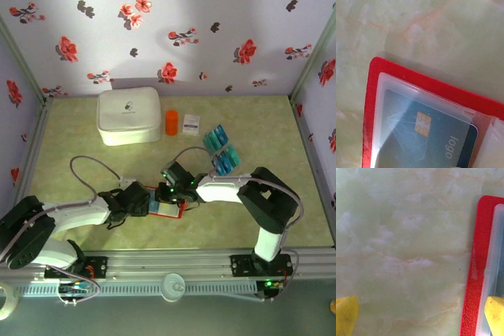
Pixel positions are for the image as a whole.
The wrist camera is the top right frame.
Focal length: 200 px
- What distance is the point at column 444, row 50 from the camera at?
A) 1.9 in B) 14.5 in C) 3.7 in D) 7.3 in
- C) 3.7 in
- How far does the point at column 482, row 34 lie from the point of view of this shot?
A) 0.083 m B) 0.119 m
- A) 0.083 m
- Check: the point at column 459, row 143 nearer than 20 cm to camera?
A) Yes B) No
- A) Yes
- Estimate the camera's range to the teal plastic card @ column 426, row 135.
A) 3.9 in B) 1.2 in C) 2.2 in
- A) 3.9 in
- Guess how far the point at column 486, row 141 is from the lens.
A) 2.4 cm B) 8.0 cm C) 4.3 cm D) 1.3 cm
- B) 8.0 cm
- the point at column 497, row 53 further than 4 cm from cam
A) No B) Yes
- B) Yes
